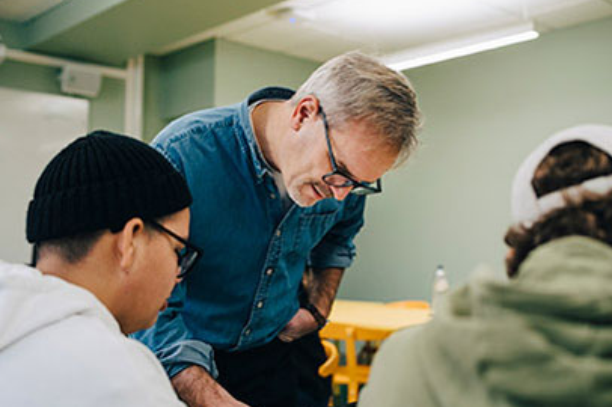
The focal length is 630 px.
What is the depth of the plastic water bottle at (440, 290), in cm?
482.6
